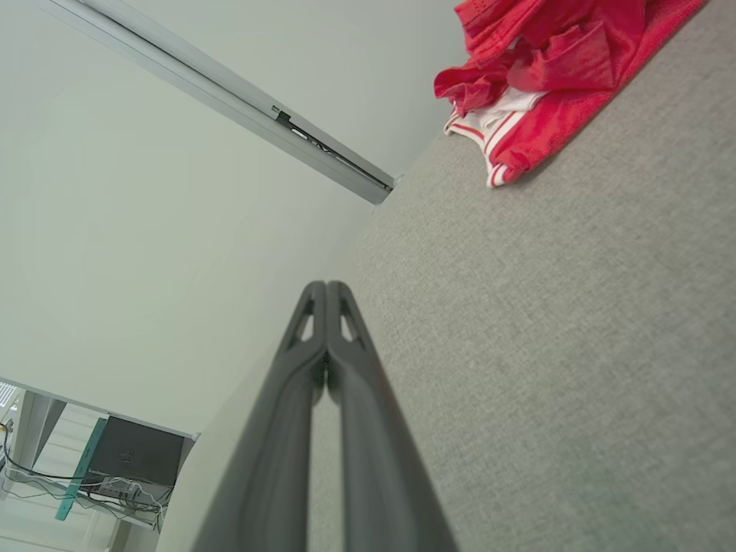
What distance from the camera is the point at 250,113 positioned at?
2.024 ft

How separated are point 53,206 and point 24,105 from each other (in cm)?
18.9

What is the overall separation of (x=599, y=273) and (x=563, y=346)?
3.7cm

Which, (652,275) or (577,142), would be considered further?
(577,142)

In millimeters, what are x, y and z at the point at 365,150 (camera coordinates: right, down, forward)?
(-6, -229, 683)

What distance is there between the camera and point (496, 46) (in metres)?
0.226

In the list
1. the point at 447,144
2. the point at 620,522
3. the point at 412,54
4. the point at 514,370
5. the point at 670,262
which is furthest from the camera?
the point at 412,54

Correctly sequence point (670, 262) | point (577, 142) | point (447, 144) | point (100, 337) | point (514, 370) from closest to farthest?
point (670, 262) → point (514, 370) → point (577, 142) → point (447, 144) → point (100, 337)

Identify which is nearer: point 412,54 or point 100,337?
point 412,54

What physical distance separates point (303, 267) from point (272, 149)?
26.3cm

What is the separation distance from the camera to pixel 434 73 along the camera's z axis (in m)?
0.619

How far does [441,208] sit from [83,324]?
938 mm

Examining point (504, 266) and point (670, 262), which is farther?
point (504, 266)

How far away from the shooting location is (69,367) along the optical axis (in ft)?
3.048

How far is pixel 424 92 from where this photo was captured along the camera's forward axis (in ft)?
2.085

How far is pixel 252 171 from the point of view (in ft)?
2.211

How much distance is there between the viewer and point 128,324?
860 mm

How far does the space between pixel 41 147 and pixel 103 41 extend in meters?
0.230

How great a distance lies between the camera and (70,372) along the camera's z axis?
94.0 cm

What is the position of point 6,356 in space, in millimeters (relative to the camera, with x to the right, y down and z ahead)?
(-952, 215, 880)

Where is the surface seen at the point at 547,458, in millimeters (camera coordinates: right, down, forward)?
(74, 75, 162)

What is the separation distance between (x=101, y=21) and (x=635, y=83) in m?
0.675

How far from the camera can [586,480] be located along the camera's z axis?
149 millimetres
